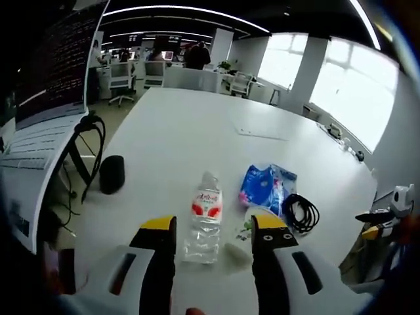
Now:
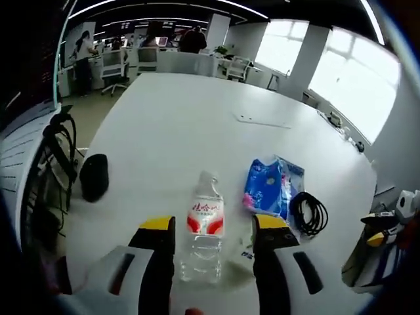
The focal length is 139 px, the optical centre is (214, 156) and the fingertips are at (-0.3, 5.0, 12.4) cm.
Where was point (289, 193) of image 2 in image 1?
[282, 195]
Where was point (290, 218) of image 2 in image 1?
[282, 215]
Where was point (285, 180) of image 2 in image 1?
[278, 184]
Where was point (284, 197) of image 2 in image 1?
[276, 197]
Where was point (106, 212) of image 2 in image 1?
[121, 202]
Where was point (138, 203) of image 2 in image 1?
[150, 196]
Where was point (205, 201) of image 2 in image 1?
[207, 192]
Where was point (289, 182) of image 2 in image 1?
[282, 185]
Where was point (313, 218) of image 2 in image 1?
[305, 217]
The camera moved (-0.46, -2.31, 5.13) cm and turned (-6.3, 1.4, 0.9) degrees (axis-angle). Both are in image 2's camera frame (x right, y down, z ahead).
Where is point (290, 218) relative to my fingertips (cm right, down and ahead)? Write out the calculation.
Match in image 1: (282, 215)
Lens distortion: too large to triangulate
Depth ≈ 21.9 cm
Right of the camera ≈ 14.7 cm
Down from the camera ≈ 11.9 cm
Offset = (right, down, depth) − fingertips = (14.7, 11.9, 21.9) − (-0.3, 5.0, 12.4) = (15.0, 6.9, 9.5) cm
Would closing now pinch that exact spot? no
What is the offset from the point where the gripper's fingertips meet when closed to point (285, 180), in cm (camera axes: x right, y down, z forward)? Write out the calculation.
Match in image 1: (278, 184)
Lens distortion: small
With the camera's turn undone = (278, 184) rotated by (6.3, -1.4, -0.9) degrees = (273, 167)
Disparity in y = 167 − 180 = -13 px
Pixels from centre = 167 − 156 = 11 px
Depth = (focal length × move down − pixels from centre × move ahead) / disparity = (139 × (-2.31) − 11 × 5.13) / (-13) = (-321.09 − 56.43) / (-13) = -377.52 / (-13) = 29.0 cm
Right of the camera ≈ 16.7 cm
Down from the camera ≈ 5.7 cm
Offset = (right, down, depth) − fingertips = (16.7, 5.7, 29.0) − (-0.3, 5.0, 12.4) = (17.0, 0.7, 16.6) cm
Would closing now pinch that exact spot? no
